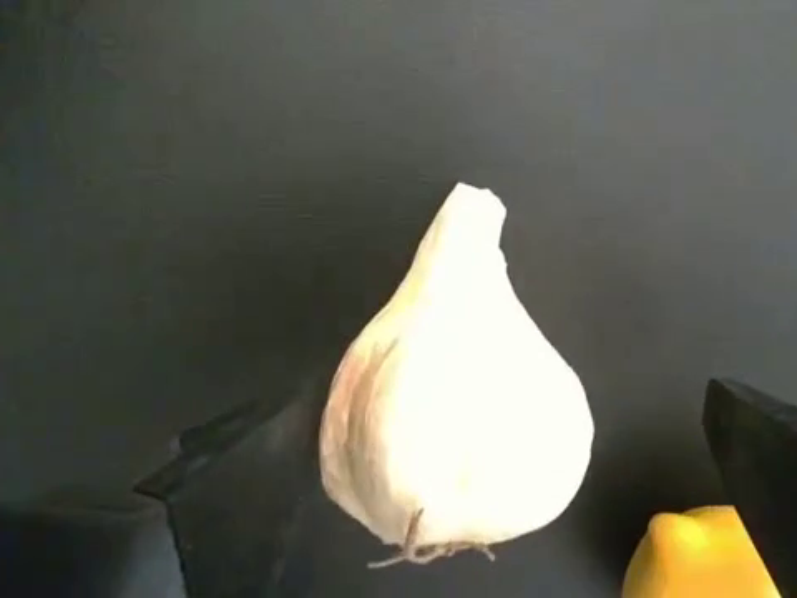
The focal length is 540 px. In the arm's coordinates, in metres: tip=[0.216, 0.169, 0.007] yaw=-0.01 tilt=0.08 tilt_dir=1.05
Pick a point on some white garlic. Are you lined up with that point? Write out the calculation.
White garlic: at (459, 422)
Going straight down, the gripper lands at: (527, 393)
Offset right in the image ≈ -0.014 m
Offset up in the image ≈ 0.006 m (measured in the arm's xy plane; from this camera angle, the point appears below the landing spot)
Image right, in the arm's axes = (cos(yaw), sin(yaw)) = (cos(-0.01), sin(-0.01)) = (1.000, -0.010)
Image up, in the arm's axes = (-sin(yaw), cos(yaw)) = (0.010, 1.000)
Move = offset right * image right + offset up * image up = -0.014 * (1.000, -0.010) + 0.006 * (0.010, 1.000) = (-0.014, 0.006) m
New position = tip + move = (0.216, 0.169) + (-0.014, 0.006) = (0.202, 0.175) m
Length of the move = sqrt((-0.014)^2 + 0.006^2) = 0.015 m
Lined up (within 0.02 m)? 0.015 < 0.02, so yes
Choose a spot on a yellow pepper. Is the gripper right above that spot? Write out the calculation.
Yellow pepper: at (694, 562)
Going straight down, the gripper lands at: (527, 393)
Offset right in the image ≈ 0.034 m
Offset up in the image ≈ -0.035 m
Image right, in the arm's axes = (cos(yaw), sin(yaw)) = (cos(-0.01), sin(-0.01)) = (1.000, -0.010)
Image up, in the arm's axes = (-sin(yaw), cos(yaw)) = (0.010, 1.000)
Move = offset right * image right + offset up * image up = 0.034 * (1.000, -0.010) + (-0.035) * (0.010, 1.000) = (0.034, -0.035) m
New position = tip + move = (0.216, 0.169) + (0.034, -0.035) = (0.250, 0.134) m
Length of the move = sqrt(0.034^2 + (-0.035)^2) = 0.049 m
Lined up (within 0.02 m)? 0.049 >= 0.02, so no
